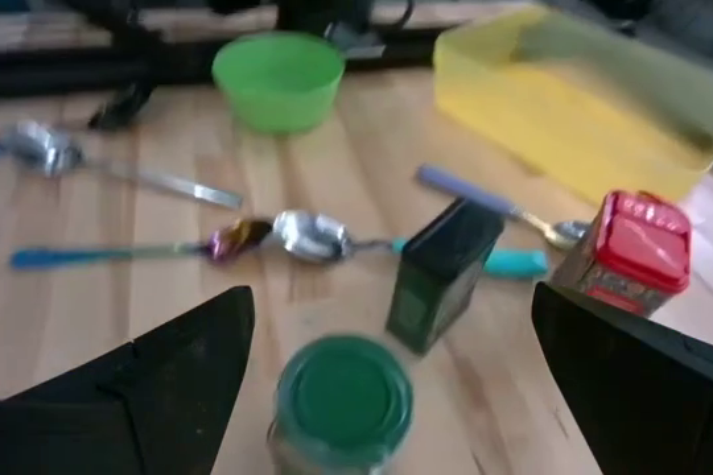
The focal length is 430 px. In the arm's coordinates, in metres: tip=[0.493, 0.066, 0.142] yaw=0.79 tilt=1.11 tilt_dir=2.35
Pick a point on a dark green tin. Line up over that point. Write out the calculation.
Dark green tin: pixel (439, 285)
Going straight down, the gripper lands at: (392, 386)
Error right in the image ≈ 0.028 m
Error up in the image ≈ 0.067 m
Image right, in the arm's axes = (cos(yaw), sin(yaw)) = (cos(0.79), sin(0.79)) = (0.704, 0.710)
Image up, in the arm's axes = (-sin(yaw), cos(yaw)) = (-0.710, 0.704)
Move = error right * image right + error up * image up = 0.028 * (0.704, 0.710) + 0.067 * (-0.710, 0.704) = (-0.028, 0.067) m
Target = tip + move = (0.493, 0.066) + (-0.028, 0.067) = (0.465, 0.133) m
Length of the move = sqrt((-0.028)^2 + 0.067^2) = 0.073 m
Lined up before moving (within 0.02 m)? 0.073 >= 0.02, so no
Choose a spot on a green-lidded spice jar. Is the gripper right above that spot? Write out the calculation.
Green-lidded spice jar: pixel (343, 393)
Going straight down, the gripper lands at: (392, 386)
Error right in the image ≈ -0.017 m
Error up in the image ≈ -0.003 m
Image right, in the arm's axes = (cos(yaw), sin(yaw)) = (cos(0.79), sin(0.79)) = (0.704, 0.710)
Image up, in the arm's axes = (-sin(yaw), cos(yaw)) = (-0.710, 0.704)
Move = error right * image right + error up * image up = -0.017 * (0.704, 0.710) + (-0.003) * (-0.710, 0.704) = (-0.010, -0.014) m
Target = tip + move = (0.493, 0.066) + (-0.010, -0.014) = (0.483, 0.052) m
Length of the move = sqrt((-0.010)^2 + (-0.014)^2) = 0.017 m
Lined up (within 0.02 m)? 0.017 < 0.02, so yes
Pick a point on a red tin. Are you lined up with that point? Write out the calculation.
Red tin: pixel (630, 257)
Going straight down, the gripper lands at: (392, 386)
Error right in the image ≈ 0.131 m
Error up in the image ≈ 0.085 m
Image right, in the arm's axes = (cos(yaw), sin(yaw)) = (cos(0.79), sin(0.79)) = (0.704, 0.710)
Image up, in the arm's axes = (-sin(yaw), cos(yaw)) = (-0.710, 0.704)
Move = error right * image right + error up * image up = 0.131 * (0.704, 0.710) + 0.085 * (-0.710, 0.704) = (0.032, 0.153) m
Target = tip + move = (0.493, 0.066) + (0.032, 0.153) = (0.525, 0.219) m
Length of the move = sqrt(0.032^2 + 0.153^2) = 0.156 m
Lined up (within 0.02 m)? 0.156 >= 0.02, so no
